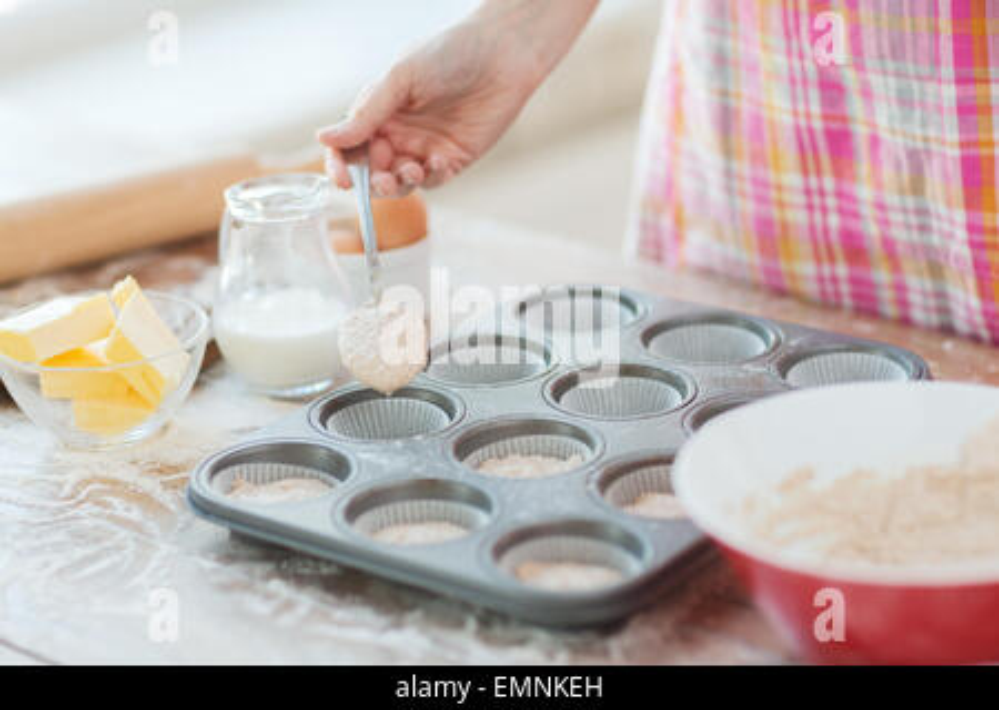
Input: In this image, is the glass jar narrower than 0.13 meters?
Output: yep
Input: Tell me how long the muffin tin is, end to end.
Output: 0.36 meters
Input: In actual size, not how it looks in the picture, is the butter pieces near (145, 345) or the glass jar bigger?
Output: the glass jar
